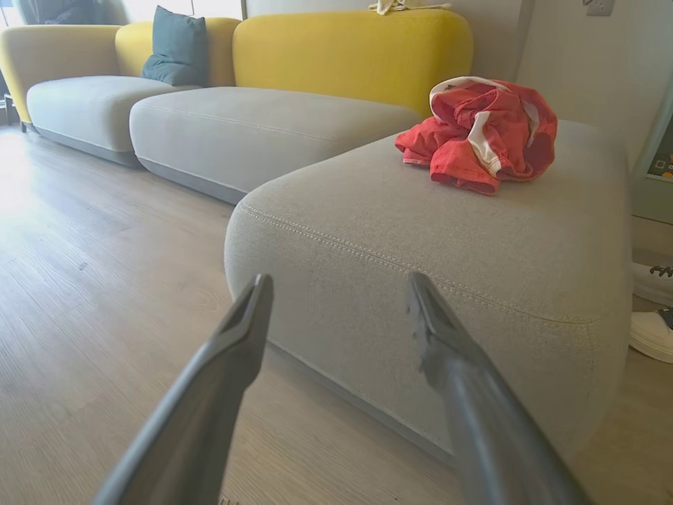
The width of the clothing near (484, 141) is 20.2 cm.
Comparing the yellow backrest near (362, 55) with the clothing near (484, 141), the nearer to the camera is the clothing.
